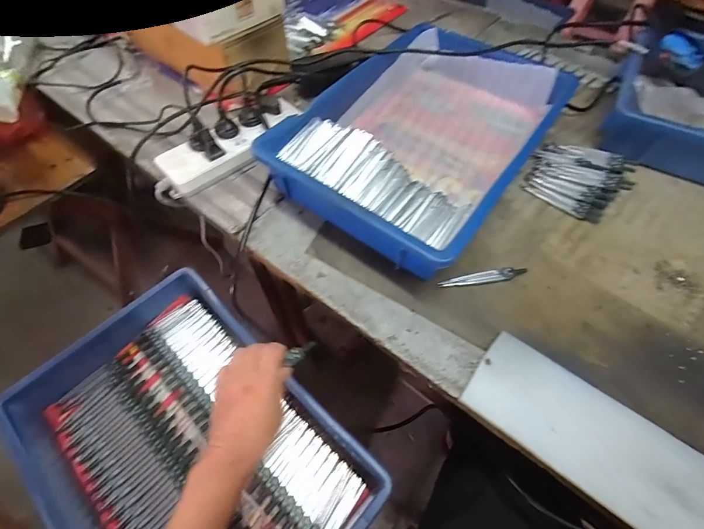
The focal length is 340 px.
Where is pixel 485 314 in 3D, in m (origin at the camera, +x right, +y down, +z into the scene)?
(0.154, 0.058, 0.393)

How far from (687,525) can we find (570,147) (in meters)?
0.464

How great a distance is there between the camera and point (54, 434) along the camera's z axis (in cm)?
45.6

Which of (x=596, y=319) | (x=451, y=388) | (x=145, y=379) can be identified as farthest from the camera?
(x=145, y=379)

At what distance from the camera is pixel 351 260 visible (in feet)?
1.408

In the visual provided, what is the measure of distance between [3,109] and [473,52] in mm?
772

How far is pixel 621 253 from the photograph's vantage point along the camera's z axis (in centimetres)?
44.2

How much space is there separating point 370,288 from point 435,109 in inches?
14.23

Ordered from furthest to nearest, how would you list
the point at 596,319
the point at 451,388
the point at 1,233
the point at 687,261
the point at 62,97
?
1. the point at 1,233
2. the point at 62,97
3. the point at 687,261
4. the point at 596,319
5. the point at 451,388

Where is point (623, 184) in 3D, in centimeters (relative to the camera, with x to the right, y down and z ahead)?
(36.9, -10.9, 46.2)

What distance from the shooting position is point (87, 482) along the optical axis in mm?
434

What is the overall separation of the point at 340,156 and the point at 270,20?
0.316 metres

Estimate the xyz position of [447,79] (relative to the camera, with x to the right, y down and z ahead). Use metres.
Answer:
(0.175, -0.338, 0.623)

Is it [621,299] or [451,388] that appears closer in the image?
[451,388]

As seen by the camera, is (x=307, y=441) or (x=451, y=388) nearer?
(x=451, y=388)

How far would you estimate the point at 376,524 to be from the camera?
0.790 metres

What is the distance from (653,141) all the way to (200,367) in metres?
0.727

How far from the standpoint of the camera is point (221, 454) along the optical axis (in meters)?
0.291

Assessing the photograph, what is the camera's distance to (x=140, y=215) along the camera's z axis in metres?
0.925

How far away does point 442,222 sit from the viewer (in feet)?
1.355

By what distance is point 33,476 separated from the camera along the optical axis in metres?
0.392

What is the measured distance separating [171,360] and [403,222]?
1.290 ft

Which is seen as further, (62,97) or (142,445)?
(62,97)
